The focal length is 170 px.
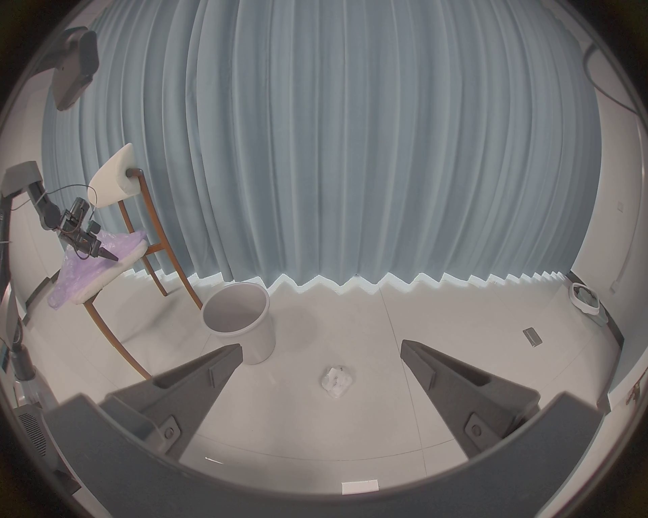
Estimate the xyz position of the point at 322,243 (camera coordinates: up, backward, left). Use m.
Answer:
(0.082, -0.843, 0.006)

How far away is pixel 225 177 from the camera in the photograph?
25.65 inches

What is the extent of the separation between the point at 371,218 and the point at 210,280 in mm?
975

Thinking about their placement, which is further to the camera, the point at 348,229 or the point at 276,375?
the point at 348,229

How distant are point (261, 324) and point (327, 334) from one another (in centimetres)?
29.9

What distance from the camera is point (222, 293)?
561 millimetres

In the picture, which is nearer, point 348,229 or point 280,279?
point 348,229

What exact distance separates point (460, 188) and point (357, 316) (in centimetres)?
72.8

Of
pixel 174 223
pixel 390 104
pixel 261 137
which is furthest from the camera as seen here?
pixel 174 223

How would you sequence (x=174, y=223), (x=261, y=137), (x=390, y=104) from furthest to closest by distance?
(x=174, y=223), (x=261, y=137), (x=390, y=104)

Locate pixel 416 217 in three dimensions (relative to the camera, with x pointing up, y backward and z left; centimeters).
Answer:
(18.6, -69.7, -40.6)

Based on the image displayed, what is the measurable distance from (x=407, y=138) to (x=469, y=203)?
40.4 cm

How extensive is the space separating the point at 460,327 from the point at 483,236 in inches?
19.12

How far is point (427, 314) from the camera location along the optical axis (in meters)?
0.71

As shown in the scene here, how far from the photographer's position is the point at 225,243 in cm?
78.4

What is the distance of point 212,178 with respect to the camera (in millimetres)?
618

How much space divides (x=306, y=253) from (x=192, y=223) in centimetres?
61.4

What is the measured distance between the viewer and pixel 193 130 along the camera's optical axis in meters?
0.49

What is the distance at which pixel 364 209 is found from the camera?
734mm

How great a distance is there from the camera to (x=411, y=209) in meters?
0.69

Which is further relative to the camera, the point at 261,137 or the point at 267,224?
the point at 267,224

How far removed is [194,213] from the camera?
0.74 metres

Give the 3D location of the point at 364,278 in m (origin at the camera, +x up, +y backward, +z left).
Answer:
(-0.102, -0.946, -0.225)
